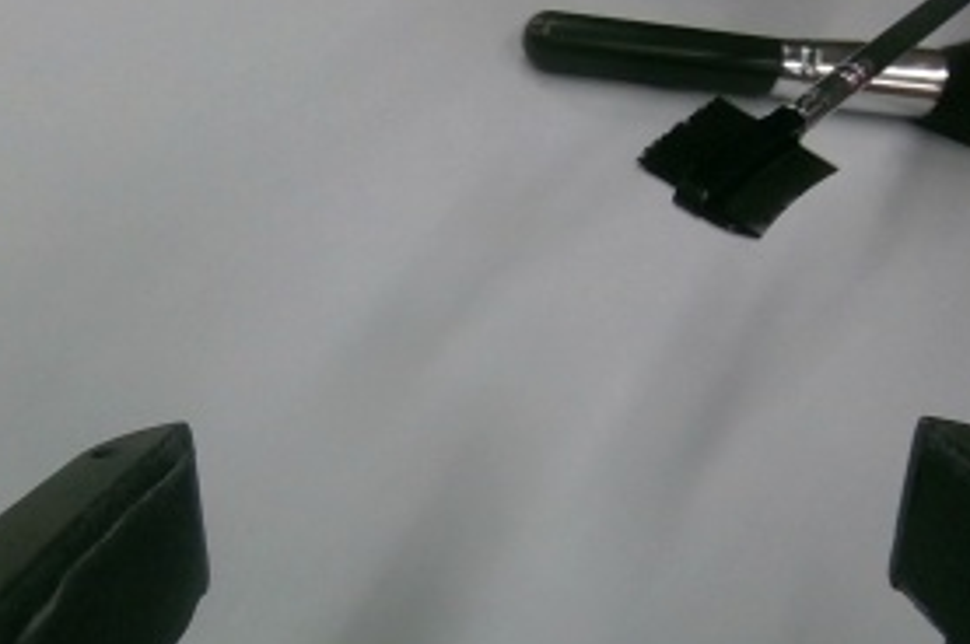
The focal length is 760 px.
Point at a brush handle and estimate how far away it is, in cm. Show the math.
Position in the image: (656, 54)
Edges: (523, 38), (783, 70)
Size in pixels = √((783 - 523)² + (70 - 38)²) = 262 px
Physical size ≈ 8.0 cm
Distance from the camera = focal length · physical size / size in pixels = 760 · 8.0 / 262 = 23.2 cm
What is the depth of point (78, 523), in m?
0.069
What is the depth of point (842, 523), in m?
0.182
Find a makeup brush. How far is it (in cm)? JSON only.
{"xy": [964, 85], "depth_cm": 23.1}
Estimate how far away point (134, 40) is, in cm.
22.5
